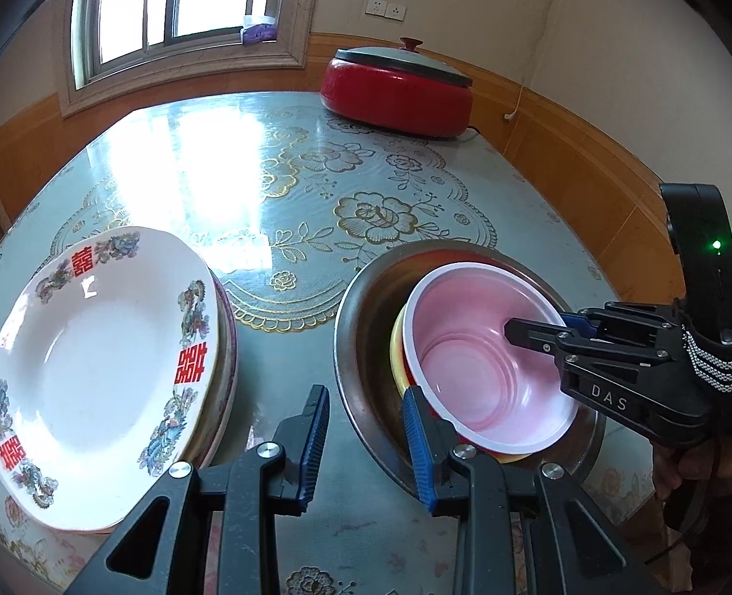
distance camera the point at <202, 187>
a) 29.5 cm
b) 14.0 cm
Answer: a
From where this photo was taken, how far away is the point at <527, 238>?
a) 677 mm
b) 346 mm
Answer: b
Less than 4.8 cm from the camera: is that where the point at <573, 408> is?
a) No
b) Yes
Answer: a
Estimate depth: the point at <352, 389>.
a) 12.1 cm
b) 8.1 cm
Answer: a
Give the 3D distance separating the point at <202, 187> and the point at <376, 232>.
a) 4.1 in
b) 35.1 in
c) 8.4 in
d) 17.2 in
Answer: c
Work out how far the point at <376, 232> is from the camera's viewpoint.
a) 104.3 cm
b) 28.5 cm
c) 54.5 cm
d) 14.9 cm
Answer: b
